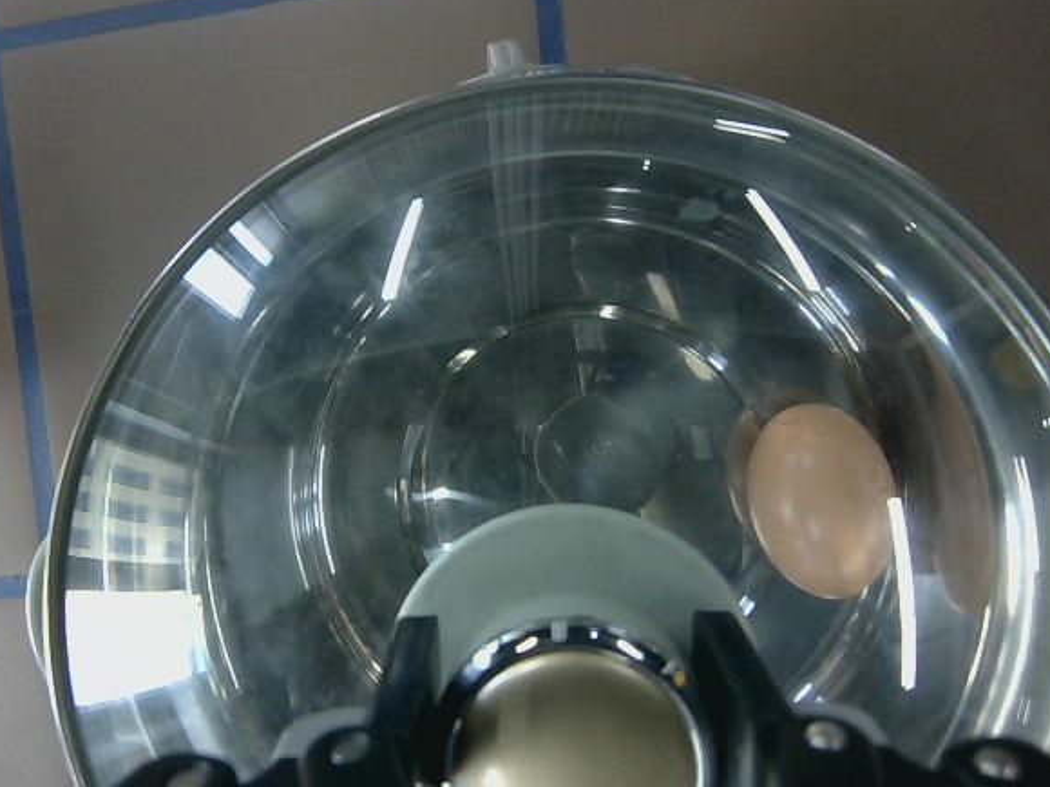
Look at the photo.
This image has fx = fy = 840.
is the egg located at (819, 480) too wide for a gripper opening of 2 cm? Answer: yes
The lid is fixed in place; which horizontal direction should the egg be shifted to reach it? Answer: left
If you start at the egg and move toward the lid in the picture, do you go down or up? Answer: up
